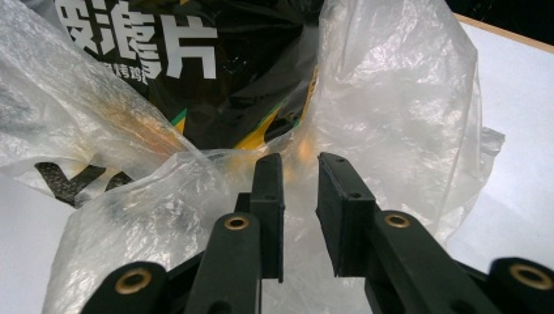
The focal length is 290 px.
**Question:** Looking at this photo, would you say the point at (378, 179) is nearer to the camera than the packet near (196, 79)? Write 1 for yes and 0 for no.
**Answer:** 0

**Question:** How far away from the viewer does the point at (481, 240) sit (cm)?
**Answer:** 15.9 cm.

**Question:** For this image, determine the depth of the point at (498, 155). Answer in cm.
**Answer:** 20.1 cm.

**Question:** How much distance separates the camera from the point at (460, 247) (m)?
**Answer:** 0.156 m.

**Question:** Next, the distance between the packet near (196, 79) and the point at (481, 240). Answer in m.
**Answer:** 0.173 m.

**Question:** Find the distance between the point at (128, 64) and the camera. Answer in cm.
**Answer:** 10.8 cm.

